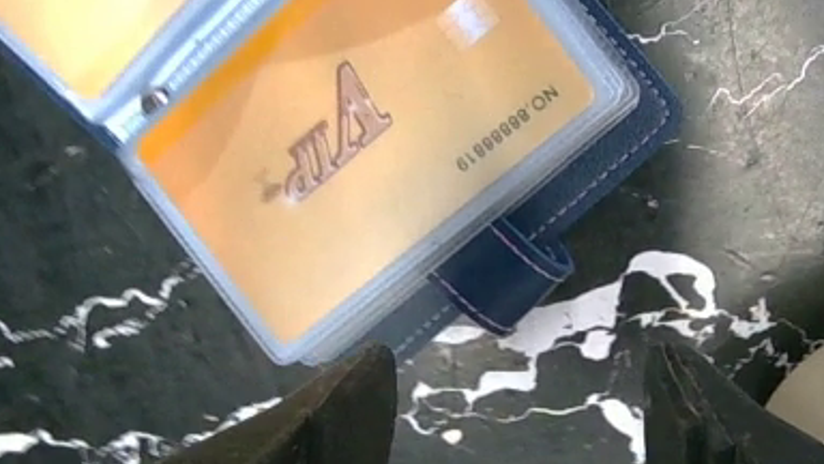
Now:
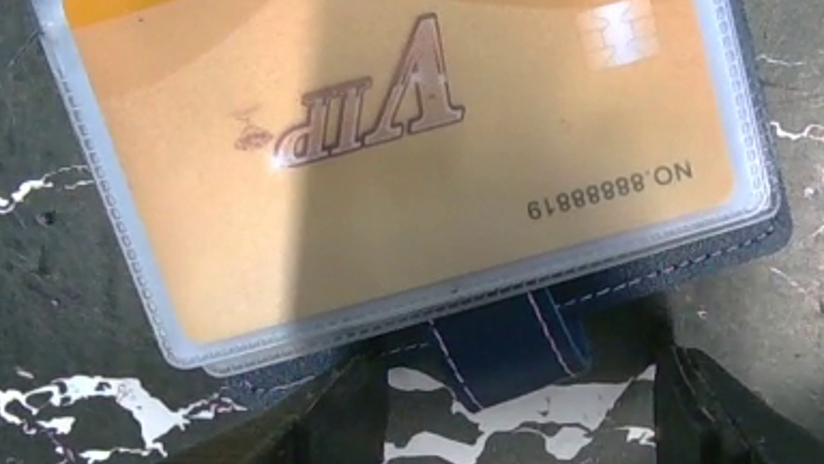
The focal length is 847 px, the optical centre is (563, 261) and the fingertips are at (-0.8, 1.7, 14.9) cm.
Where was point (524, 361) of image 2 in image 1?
[516, 282]
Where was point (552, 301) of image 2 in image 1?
[514, 228]
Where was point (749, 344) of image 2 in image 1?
[701, 214]
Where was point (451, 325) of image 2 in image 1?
[449, 271]
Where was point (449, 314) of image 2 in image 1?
[443, 263]
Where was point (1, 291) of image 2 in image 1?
[178, 364]
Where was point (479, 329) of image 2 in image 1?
[470, 268]
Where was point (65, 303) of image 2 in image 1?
[218, 359]
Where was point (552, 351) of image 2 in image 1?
[530, 266]
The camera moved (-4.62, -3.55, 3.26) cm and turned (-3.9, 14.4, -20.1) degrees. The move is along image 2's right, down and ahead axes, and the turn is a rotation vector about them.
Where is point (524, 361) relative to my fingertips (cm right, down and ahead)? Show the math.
Same point in image 1: (516, 282)
Lens distortion: small
Without the rotation = (516, 282) rotated by (3.9, -14.4, 20.1) degrees = (305, 168)
Shift in x = 305 - 524 = -219 px
Pixels from centre = 305 - 563 = -258 px
Depth = (focal length · move right - pixels from centre · move ahead) / shift = (847 · (-4.62) - (-258) · 3.26) / (-219) = (-3913.14 - (-841.08)) / (-219) = -3072.06 / (-219) = 14.0 cm
Right of the camera = (x - centre x) · depth / focal length = (524 - 563) · 14.0 / 847 = -0.6 cm
Down from the camera = (y - centre y) · depth / focal length = (361 - 261) · 14.0 / 847 = 1.7 cm
Offset = (right, down, depth) - fingertips = (-0.6, 1.7, 14.0) - (-0.8, 1.7, 14.9) = (0.2, 0.0, -0.9) cm
Would closing now pinch that exact spot? yes
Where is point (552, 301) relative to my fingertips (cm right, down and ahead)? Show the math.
Same point in image 1: (514, 228)
Lens distortion: small
Without the rotation = (514, 228) rotated by (3.9, -14.4, 20.1) degrees = (322, 114)
Shift in x = 322 - 552 = -230 px
Pixels from centre = 322 - 563 = -241 px
Depth = (focal length · move right - pixels from centre · move ahead) / shift = (847 · (-4.62) - (-241) · 3.26) / (-230) = (-3913.14 - (-785.66)) / (-230) = -3127.48 / (-230) = 13.6 cm
Right of the camera = (x - centre x) · depth / focal length = (552 - 563) · 13.6 / 847 = -0.2 cm
Down from the camera = (y - centre y) · depth / focal length = (301 - 261) · 13.6 / 847 = 0.6 cm
Offset = (right, down, depth) - fingertips = (-0.2, 0.6, 13.6) - (-0.8, 1.7, 14.9) = (0.6, -1.1, -1.3) cm
Would closing now pinch that exact spot? maybe
